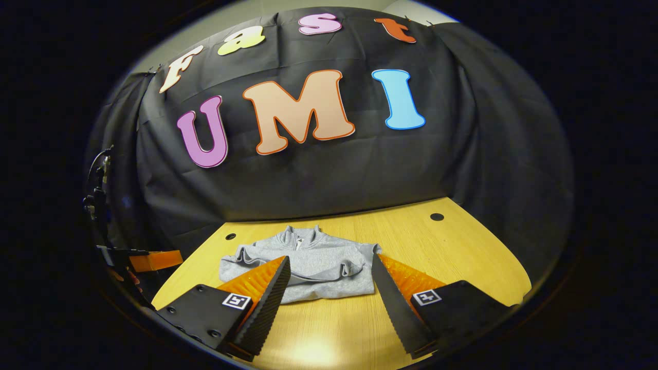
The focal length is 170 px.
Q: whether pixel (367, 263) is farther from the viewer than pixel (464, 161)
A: nope
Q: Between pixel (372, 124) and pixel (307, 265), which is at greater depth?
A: pixel (372, 124)
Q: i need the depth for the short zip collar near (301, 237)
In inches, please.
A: about 21.7 inches
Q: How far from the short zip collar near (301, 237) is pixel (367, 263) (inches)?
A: about 10.5 inches
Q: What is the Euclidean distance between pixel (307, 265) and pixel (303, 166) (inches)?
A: about 15.2 inches
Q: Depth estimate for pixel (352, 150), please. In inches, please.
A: about 22.5 inches
